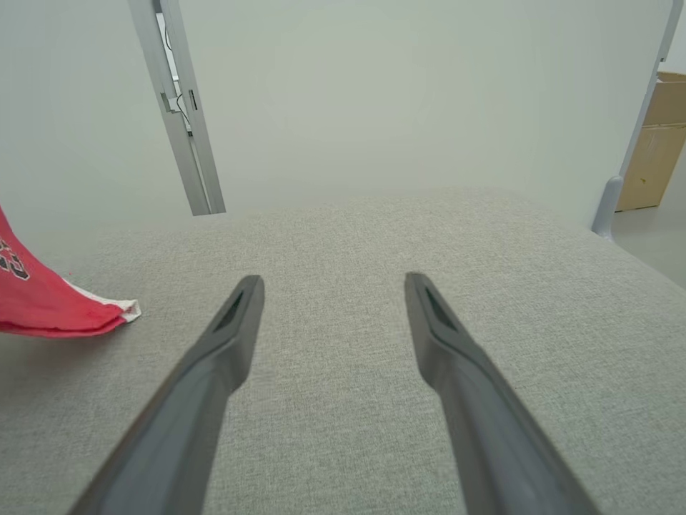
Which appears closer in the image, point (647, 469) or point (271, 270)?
point (647, 469)

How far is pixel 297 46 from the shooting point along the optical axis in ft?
2.111

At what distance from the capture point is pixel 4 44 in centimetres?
56.1

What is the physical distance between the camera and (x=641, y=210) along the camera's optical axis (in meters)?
1.347

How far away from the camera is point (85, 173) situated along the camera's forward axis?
69.7 centimetres

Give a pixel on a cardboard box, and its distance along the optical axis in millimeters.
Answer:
[664, 136], 1216 millimeters

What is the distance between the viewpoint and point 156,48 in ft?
1.994

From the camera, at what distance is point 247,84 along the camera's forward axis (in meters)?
0.663

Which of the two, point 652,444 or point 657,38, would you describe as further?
point 657,38

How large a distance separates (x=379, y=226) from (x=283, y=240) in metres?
0.113

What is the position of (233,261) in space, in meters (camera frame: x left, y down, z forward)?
(0.110, 0.004, 0.349)

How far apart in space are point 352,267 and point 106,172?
650 mm

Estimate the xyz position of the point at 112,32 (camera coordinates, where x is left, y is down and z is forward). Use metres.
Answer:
(0.407, -0.399, 0.584)

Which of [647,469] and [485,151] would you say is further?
[485,151]

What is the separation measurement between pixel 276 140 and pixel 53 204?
50.8 cm

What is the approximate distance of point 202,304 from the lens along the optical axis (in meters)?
0.294

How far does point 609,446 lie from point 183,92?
767mm

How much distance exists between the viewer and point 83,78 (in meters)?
0.612
